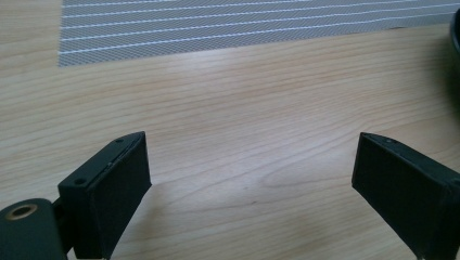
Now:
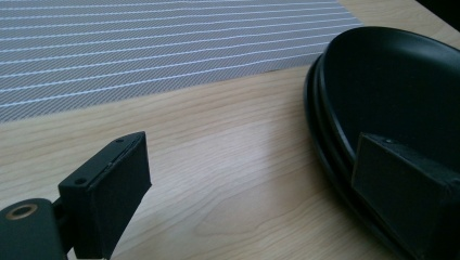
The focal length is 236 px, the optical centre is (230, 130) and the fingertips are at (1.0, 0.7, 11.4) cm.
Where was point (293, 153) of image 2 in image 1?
[434, 101]
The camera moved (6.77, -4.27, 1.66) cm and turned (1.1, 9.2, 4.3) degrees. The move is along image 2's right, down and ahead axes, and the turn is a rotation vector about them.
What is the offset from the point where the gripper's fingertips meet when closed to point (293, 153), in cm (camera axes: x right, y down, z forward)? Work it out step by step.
Same point in image 1: (434, 101)
Lens distortion: small
Without the rotation = (434, 101) rotated by (-1.1, -9.2, -4.3) degrees = (373, 96)
Disparity in x = 373 - 293 = 80 px
Pixels from centre = 373 - 230 = 143 px
Depth = (focal length * move right - pixels from centre * move ahead) / disparity = (236 * 6.77 - 143 * 1.66) / 80 = (1597.72 - 237.38) / 80 = 1360.34 / 80 = 17.0 cm
Right of the camera = (x - centre x) * depth / focal length = (293 - 230) * 17.0 / 236 = 4.5 cm
Down from the camera = (y - centre y) * depth / focal length = (153 - 130) * 17.0 / 236 = 1.7 cm
Offset = (right, down, depth) - fingertips = (4.5, 1.7, 17.0) - (1.0, 0.7, 11.4) = (3.5, 1.0, 5.6) cm
Would the fingertips close on that exact spot? no
